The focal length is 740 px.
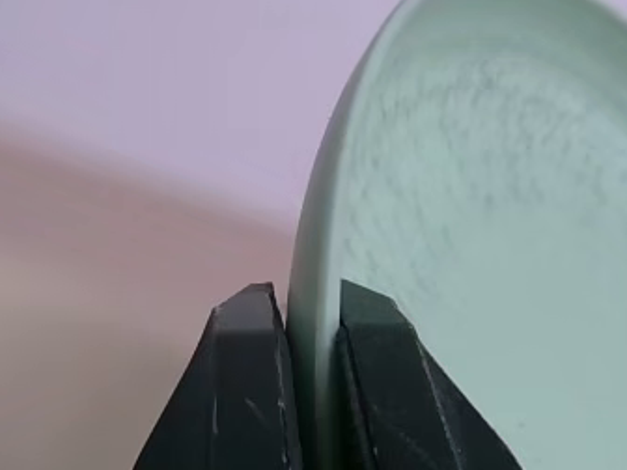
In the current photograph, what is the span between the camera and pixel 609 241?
0.184 metres

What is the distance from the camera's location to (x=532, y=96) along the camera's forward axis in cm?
17.4

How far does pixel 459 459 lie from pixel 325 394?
0.64 inches

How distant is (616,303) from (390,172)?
0.241 feet

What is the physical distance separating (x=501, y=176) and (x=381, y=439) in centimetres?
10.3

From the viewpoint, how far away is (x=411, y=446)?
0.222 feet

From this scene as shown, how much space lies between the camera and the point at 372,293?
0.283ft

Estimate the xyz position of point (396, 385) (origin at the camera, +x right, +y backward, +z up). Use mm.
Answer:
(8, -73, -15)

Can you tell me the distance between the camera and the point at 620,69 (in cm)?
19.1

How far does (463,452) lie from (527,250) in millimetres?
98

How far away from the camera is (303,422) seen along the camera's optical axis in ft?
0.257

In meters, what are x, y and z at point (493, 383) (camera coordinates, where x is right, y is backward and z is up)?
(0.032, -0.139, -0.027)

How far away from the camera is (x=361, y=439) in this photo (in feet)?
0.226

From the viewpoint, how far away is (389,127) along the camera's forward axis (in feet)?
0.454

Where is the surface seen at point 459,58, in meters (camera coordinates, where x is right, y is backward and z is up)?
(0.030, -0.156, 0.036)

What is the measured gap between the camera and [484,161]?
0.158 metres
